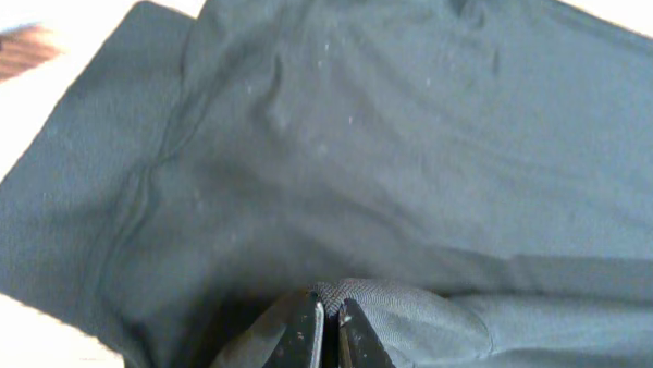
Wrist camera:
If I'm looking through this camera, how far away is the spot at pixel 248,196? 22 centimetres.
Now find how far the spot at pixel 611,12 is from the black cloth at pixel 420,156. 27 centimetres.
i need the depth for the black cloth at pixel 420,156 26 centimetres.
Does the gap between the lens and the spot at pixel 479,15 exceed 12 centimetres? Yes.
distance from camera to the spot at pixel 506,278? 27 centimetres.
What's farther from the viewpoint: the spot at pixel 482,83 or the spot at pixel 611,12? The spot at pixel 611,12.
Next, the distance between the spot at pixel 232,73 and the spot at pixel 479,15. 21 centimetres.
